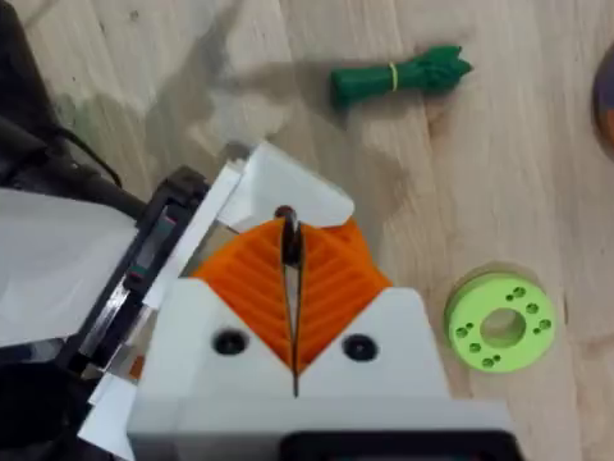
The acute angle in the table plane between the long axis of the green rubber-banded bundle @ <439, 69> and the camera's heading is 81°.
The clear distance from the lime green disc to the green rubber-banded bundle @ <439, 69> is 0.153m.
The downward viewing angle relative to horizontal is 73°.
